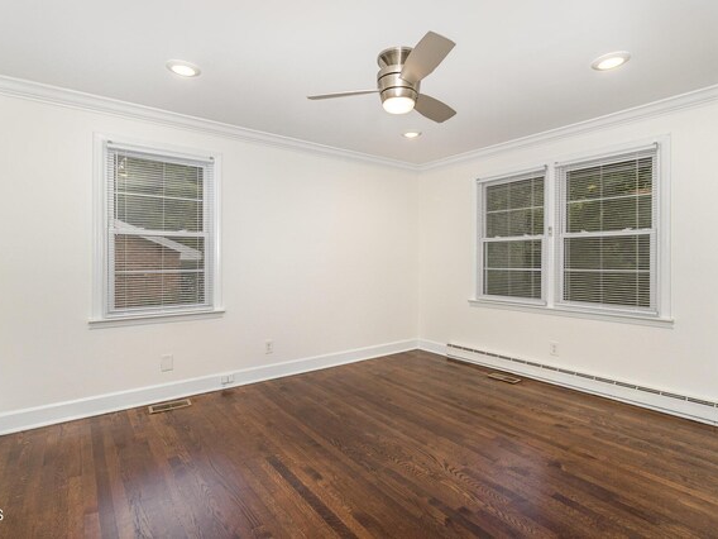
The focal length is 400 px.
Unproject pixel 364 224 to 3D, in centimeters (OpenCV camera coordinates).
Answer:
(7, -56, 507)

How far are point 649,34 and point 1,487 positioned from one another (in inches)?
176

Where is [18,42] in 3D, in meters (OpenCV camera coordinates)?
(-2.03, -1.36, 2.45)

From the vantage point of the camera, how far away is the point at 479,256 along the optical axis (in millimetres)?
4871

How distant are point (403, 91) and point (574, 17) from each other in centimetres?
99

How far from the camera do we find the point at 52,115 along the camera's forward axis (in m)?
3.17

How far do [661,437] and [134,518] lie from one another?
3.38 metres

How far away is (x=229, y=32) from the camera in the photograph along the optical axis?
2.32 meters

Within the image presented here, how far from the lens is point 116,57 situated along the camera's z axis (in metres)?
2.63

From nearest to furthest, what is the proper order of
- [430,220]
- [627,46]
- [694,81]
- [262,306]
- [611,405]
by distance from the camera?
1. [627,46]
2. [694,81]
3. [611,405]
4. [262,306]
5. [430,220]

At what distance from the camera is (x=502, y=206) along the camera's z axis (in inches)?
184

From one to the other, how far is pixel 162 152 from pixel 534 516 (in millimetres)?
3847

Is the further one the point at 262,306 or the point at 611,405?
the point at 262,306

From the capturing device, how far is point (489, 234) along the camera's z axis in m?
4.82

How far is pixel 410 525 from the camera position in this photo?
1.94m

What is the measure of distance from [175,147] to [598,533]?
4.08 meters

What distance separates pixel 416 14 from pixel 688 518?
9.45 ft

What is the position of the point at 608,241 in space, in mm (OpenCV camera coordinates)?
(2321, -264, 3710)

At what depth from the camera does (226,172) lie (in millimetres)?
3997

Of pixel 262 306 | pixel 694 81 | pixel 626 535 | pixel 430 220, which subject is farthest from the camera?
pixel 430 220

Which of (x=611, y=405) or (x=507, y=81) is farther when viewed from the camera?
(x=611, y=405)

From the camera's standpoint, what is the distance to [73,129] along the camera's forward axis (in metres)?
3.25
